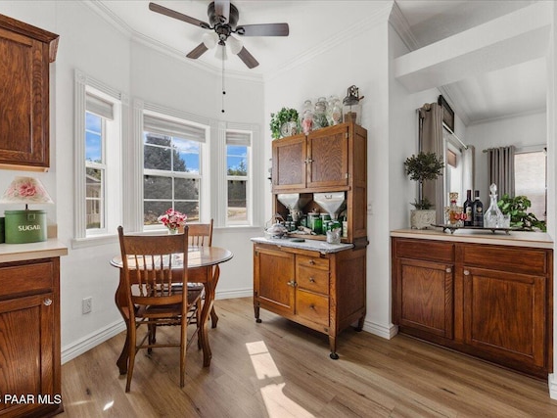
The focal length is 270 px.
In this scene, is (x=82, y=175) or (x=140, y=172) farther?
(x=140, y=172)

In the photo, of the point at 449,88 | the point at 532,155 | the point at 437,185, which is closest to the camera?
the point at 437,185

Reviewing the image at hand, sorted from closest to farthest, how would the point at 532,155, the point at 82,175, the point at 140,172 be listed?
the point at 82,175 < the point at 140,172 < the point at 532,155

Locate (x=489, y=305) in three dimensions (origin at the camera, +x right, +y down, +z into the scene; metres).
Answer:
(1.58, 0.73, 2.01)

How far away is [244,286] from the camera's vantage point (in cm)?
364

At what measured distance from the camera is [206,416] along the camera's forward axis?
1544 millimetres

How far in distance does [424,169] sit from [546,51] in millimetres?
1233

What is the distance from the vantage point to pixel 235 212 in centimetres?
372

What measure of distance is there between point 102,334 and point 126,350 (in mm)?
663

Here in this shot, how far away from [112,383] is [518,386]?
2.76m

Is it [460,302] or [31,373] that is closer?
[31,373]

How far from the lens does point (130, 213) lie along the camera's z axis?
9.15 feet

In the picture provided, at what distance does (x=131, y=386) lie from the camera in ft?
5.91

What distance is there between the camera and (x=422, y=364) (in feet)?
6.77

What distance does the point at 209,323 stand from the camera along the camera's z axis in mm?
2793

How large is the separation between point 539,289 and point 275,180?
7.75 feet

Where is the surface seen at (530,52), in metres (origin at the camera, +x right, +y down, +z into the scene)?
(2.06, -1.28, 2.21)

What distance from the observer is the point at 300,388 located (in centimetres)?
181

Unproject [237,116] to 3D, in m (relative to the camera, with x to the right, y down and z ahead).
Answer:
(-0.56, -1.26, 3.63)

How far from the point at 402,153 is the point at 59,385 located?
326 cm

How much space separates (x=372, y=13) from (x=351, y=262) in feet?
7.64

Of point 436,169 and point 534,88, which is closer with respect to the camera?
point 436,169

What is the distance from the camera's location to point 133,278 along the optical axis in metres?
1.85
